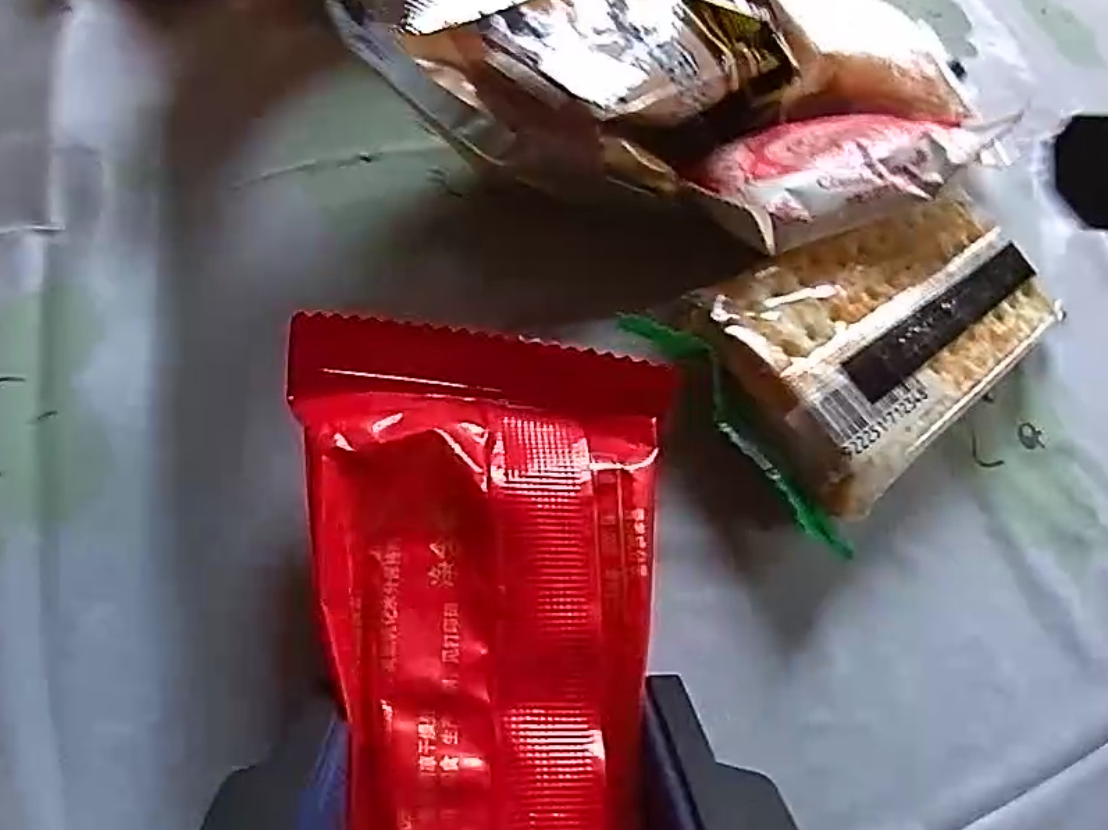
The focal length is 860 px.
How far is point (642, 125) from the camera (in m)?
0.170
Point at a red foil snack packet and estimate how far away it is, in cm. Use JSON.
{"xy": [490, 608], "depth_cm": 11.2}
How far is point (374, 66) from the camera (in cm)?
19.7
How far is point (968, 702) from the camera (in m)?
0.142
